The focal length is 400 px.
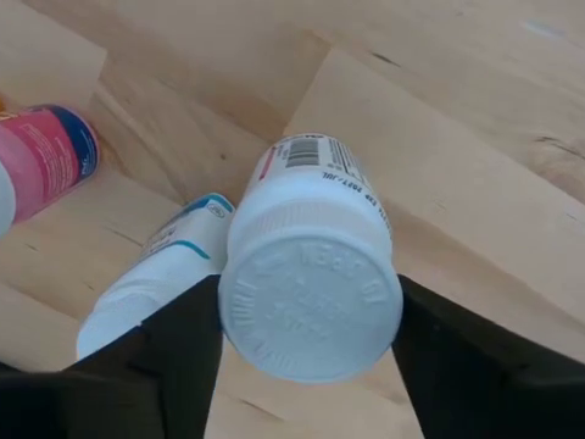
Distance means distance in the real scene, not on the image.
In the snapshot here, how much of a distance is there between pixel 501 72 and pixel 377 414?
0.187 meters

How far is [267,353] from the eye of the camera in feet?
0.306

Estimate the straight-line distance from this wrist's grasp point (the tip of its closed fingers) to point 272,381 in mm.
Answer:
136

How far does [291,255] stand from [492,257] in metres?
0.142

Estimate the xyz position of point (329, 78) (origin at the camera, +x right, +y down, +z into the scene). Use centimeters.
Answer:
(1.5, -5.7, 16.2)

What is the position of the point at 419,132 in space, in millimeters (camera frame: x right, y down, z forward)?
(53, -36, 169)

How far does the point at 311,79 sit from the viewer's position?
163 millimetres

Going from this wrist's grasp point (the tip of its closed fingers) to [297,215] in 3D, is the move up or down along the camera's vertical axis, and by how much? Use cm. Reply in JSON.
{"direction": "up", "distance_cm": 2.0}

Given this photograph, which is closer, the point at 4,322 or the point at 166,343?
the point at 166,343

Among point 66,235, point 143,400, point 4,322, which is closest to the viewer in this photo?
point 143,400

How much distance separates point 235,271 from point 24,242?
0.166 m

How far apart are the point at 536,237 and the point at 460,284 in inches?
1.56

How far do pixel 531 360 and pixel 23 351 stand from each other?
25.9 centimetres

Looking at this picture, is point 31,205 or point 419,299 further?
point 31,205

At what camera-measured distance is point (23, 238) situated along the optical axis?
195 millimetres

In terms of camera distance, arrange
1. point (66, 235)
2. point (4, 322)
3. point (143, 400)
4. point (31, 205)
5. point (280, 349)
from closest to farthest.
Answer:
point (143, 400)
point (280, 349)
point (31, 205)
point (66, 235)
point (4, 322)

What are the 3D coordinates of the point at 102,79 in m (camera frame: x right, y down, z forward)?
(-0.081, -0.059, 0.165)

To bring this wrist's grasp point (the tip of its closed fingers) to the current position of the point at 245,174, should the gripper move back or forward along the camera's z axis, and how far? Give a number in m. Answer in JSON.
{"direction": "forward", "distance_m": 0.069}

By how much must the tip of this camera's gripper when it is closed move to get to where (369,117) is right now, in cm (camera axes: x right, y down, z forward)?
(2.7, -6.2, 5.9)

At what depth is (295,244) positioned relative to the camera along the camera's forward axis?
0.275ft

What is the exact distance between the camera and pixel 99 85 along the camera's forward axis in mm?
166

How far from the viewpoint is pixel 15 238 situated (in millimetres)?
195

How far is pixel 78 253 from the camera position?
19.7 centimetres

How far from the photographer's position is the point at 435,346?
3.19 inches

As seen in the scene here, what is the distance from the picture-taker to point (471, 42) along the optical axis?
15.6 centimetres

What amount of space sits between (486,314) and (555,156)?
0.264ft
